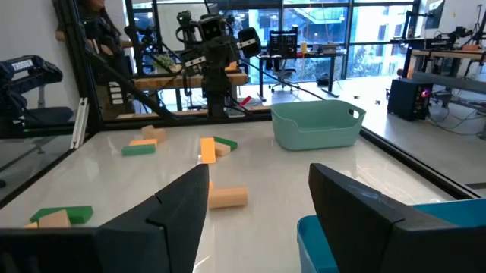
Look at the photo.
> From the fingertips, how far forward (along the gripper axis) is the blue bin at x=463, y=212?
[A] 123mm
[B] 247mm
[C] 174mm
[A] 123mm
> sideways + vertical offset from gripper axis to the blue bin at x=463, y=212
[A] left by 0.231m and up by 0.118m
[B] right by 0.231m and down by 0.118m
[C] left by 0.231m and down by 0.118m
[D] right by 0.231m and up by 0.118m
[B] right by 0.231m and down by 0.118m
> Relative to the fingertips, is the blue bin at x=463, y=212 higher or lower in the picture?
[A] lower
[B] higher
[A] lower
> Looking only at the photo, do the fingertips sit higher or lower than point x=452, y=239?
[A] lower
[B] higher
[B] higher
